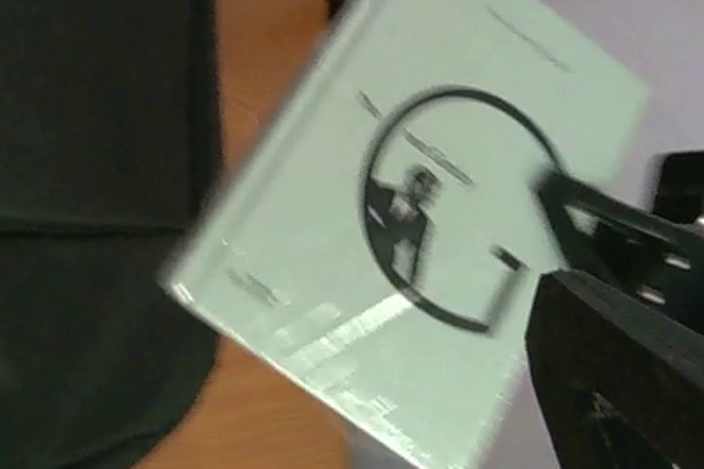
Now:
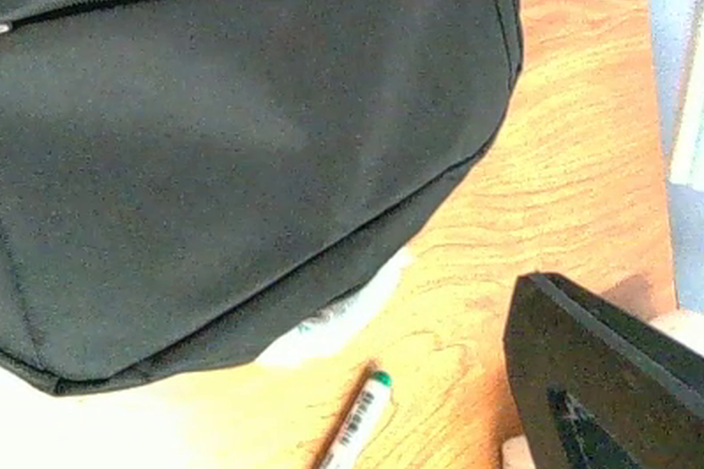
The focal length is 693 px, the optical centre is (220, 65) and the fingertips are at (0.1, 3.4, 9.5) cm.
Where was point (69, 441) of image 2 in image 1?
out of view
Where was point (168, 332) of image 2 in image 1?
out of view
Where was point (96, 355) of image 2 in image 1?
out of view
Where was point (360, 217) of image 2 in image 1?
[48, 463]
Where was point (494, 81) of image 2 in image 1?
[189, 368]
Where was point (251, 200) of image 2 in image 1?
out of view
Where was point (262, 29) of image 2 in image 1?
[3, 281]
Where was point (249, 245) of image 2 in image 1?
out of view
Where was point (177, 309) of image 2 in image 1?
out of view
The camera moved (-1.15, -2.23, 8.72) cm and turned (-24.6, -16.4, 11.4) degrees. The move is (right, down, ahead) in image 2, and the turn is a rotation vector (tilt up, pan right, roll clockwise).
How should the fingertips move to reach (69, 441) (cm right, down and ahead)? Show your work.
In image 1: out of view, so can't triangulate
Depth by eye ≈ 24.5 cm
Right of the camera ≈ -5.4 cm
Down from the camera ≈ 13.5 cm
Offset = (right, down, depth) − fingertips = (-5.4, 13.5, 24.5) − (0.1, 3.4, 9.5) = (-5.5, 10.1, 15.0) cm
Would closing now pinch that exact spot? no
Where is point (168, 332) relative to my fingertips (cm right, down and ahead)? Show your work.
In image 1: out of view, so can't triangulate
Depth by eye ≈ 20.6 cm
Right of the camera = (x − centre x) × depth ÷ focal length = (168 − 220) × 20.6 ÷ 693 = -1.5 cm
Down from the camera = (y − centre y) × depth ÷ focal length = (332 − 65) × 20.6 ÷ 693 = 7.9 cm
Offset = (right, down, depth) − fingertips = (-1.5, 7.9, 20.6) − (0.1, 3.4, 9.5) = (-1.6, 4.5, 11.1) cm
Would closing now pinch that exact spot? no
